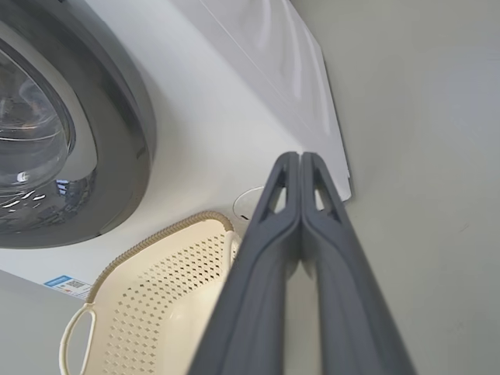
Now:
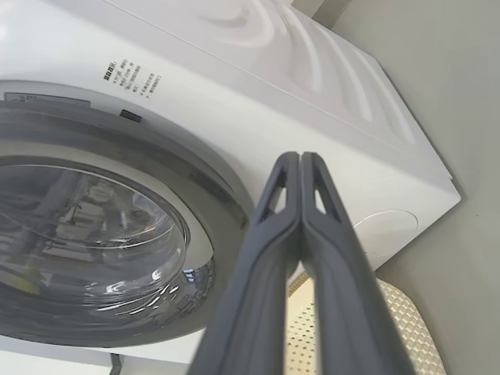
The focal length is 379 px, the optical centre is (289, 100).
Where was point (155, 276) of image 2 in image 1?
[21, 177]
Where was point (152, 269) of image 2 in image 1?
[20, 170]
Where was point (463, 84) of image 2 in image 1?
[388, 95]
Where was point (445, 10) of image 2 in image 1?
[397, 24]
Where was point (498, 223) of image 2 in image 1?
[375, 226]
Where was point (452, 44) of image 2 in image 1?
[392, 57]
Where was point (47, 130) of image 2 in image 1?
out of view
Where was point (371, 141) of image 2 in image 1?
[293, 115]
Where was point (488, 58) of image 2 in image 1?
[419, 81]
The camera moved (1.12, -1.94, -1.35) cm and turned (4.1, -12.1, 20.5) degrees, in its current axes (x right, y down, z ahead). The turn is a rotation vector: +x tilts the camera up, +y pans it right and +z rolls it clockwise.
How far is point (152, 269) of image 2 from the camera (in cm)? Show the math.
Same point in image 1: (20, 170)
Lens distortion: too large to triangulate
Depth by eye ≈ 52.7 cm
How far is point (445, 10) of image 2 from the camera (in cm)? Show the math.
Same point in image 1: (397, 24)
Lens distortion: small
Without the rotation = (397, 24) rotated by (-4.1, 12.1, -20.5) degrees = (454, -3)
Disparity in y = -3 - 10 = -13 px
Pixels from centre = -3 - 100 = -103 px
Depth = (focal length · move down - pixels from centre · move ahead) / disparity = (379 · (-1.94) - (-103) · (-1.35)) / (-13) = (-735.26 - 139.05) / (-13) = -874.31 / (-13) = 67.3 cm
